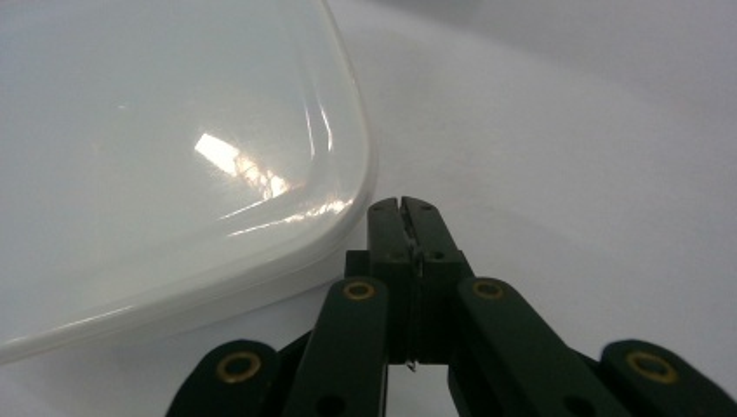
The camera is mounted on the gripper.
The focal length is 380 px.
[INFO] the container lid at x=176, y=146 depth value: 7 in
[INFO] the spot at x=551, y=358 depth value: 2 in
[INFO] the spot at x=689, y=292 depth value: 6 in
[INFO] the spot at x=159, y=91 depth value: 7 in
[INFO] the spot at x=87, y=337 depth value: 6 in
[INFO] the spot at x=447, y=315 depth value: 3 in
